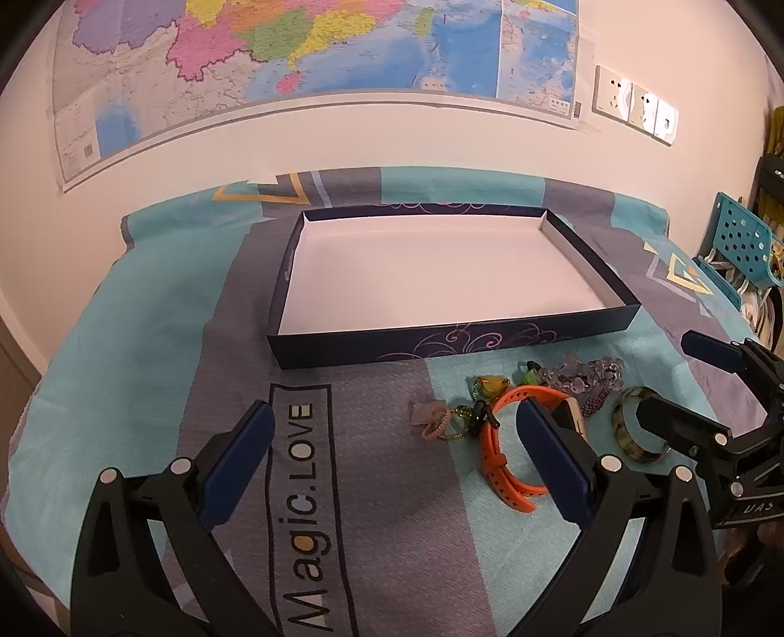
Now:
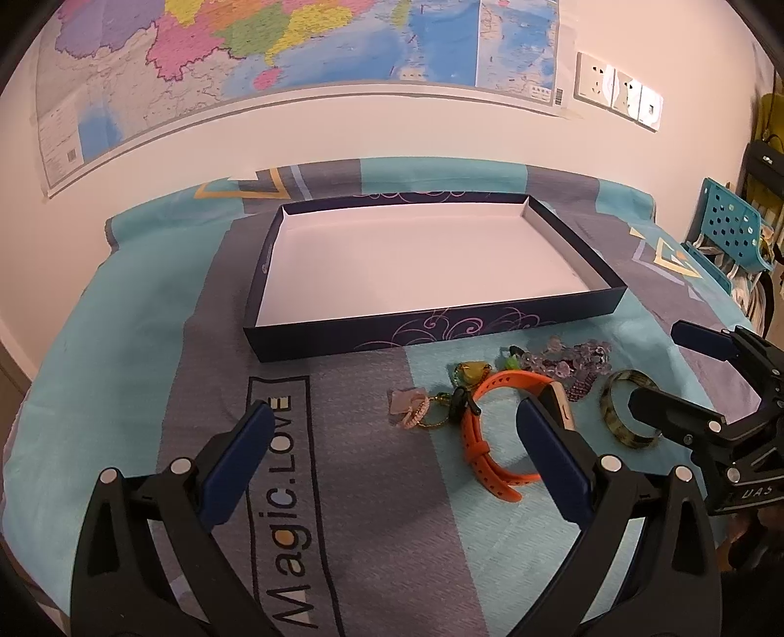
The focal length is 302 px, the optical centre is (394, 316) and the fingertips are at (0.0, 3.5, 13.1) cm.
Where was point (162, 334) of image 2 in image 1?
[180, 337]
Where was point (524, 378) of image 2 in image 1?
[541, 393]
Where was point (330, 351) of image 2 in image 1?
[352, 361]
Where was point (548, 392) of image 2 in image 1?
[563, 407]
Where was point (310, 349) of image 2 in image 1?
[332, 358]
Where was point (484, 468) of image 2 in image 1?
[501, 480]
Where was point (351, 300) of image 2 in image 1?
[372, 311]
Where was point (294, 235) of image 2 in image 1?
[314, 242]
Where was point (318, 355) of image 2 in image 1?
[339, 364]
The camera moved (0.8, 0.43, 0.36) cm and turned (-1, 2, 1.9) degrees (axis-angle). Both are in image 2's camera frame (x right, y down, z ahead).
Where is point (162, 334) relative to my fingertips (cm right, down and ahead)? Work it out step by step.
In image 1: (180, 337)
Lens distortion: too large to triangulate
Depth ≈ 19.6 cm
Right of the camera ≈ -19.2 cm
Down from the camera ≈ 1.5 cm
From the fingertips = (right, down, depth) − fingertips = (-19.2, 1.5, 19.6) − (0.0, 3.5, 13.1) = (-19.2, -2.0, 6.5) cm
Is that point where the fingertips would close? no
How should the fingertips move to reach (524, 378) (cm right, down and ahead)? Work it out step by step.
In image 1: (541, 393)
Lens distortion: too large to triangulate
Depth ≈ 16.1 cm
Right of the camera ≈ 7.5 cm
Down from the camera ≈ 3.6 cm
From the fingertips = (right, down, depth) − fingertips = (7.5, 3.6, 16.1) − (0.0, 3.5, 13.1) = (7.5, 0.1, 3.0) cm
Is that point where the fingertips would close? no
